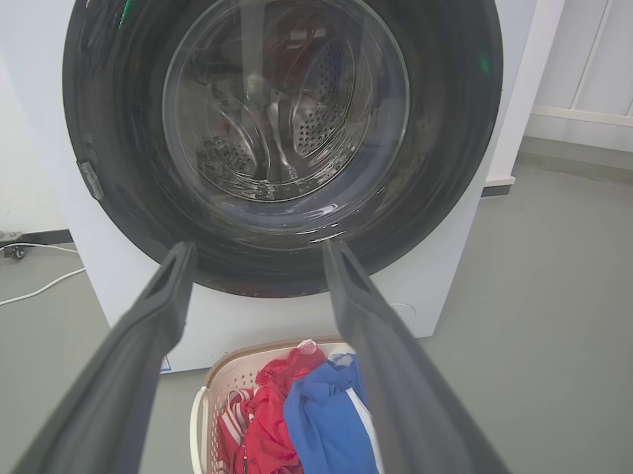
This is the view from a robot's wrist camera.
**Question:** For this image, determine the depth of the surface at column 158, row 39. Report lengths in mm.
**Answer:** 308

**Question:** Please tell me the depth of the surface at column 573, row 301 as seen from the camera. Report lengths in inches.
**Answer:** 33.7

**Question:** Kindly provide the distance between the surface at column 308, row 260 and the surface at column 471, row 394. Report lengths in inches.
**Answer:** 17.1

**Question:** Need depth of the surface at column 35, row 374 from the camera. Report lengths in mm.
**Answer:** 603

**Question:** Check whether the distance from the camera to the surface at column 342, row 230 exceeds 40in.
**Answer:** no

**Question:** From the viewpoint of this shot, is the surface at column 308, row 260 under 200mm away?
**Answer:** no

